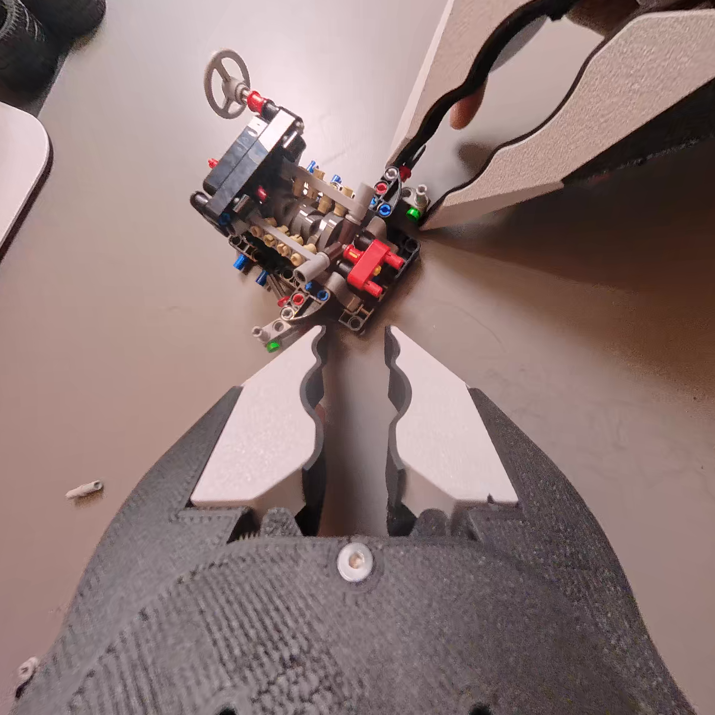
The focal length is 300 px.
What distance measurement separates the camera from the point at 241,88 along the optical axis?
0.410 feet

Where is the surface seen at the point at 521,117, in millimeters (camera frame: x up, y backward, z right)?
(130, -163, 89)

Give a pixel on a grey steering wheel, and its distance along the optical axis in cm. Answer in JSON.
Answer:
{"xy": [226, 89], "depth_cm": 12.7}

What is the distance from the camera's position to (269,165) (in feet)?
0.415

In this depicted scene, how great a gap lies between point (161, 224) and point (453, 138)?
0.172 metres

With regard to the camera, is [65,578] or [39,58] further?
[39,58]

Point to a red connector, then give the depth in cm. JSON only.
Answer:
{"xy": [367, 267], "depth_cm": 13.3}

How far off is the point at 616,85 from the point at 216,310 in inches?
7.10

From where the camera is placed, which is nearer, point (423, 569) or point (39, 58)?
point (423, 569)

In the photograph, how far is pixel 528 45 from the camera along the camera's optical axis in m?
0.167

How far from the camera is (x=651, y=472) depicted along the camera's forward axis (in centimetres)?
13.9

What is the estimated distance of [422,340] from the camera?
0.155m

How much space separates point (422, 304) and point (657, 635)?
0.181m

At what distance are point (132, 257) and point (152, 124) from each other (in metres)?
0.084

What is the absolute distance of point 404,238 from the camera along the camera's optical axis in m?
0.150

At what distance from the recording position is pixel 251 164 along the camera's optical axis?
121mm

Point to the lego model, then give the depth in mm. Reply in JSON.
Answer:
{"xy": [302, 231], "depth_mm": 135}

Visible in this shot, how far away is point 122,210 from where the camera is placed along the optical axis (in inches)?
6.98

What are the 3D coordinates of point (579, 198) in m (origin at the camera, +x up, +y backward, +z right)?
(0.082, -0.155, 0.115)

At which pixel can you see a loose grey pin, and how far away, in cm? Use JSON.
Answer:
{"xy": [83, 489], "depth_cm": 15.6}
